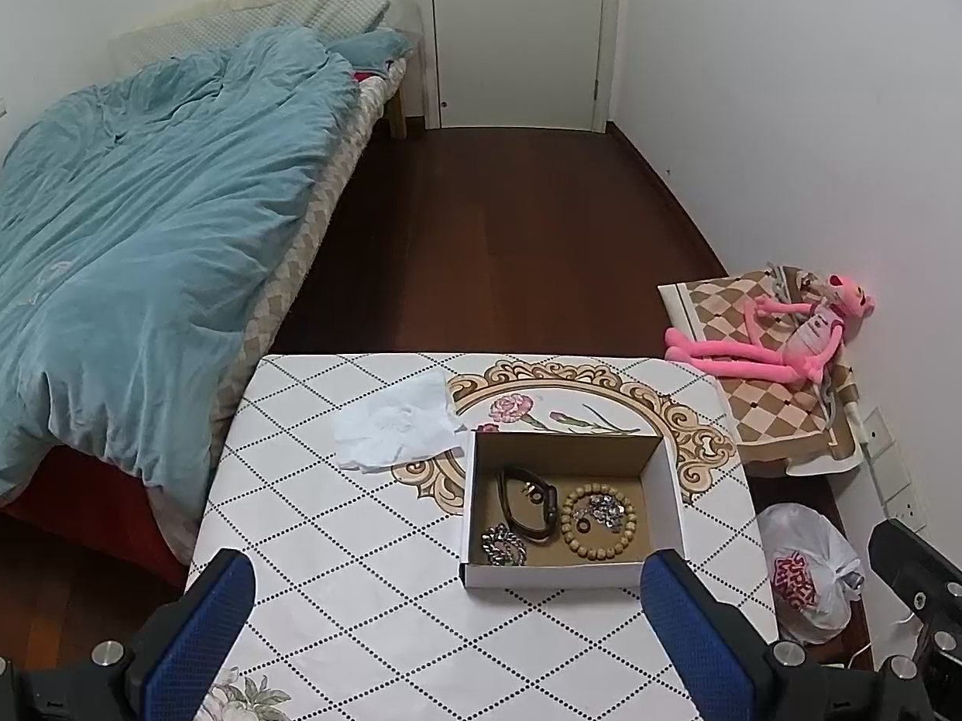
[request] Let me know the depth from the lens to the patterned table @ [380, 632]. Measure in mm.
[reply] 373 mm
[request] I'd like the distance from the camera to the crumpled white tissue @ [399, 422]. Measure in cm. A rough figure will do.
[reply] 49 cm
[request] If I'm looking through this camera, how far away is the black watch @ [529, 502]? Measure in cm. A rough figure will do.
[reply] 44 cm
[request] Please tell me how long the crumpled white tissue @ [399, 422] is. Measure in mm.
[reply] 130 mm
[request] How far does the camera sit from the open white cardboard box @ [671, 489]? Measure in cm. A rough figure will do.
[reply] 37 cm
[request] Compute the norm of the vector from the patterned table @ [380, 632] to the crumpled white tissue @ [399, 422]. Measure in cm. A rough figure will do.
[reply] 21 cm
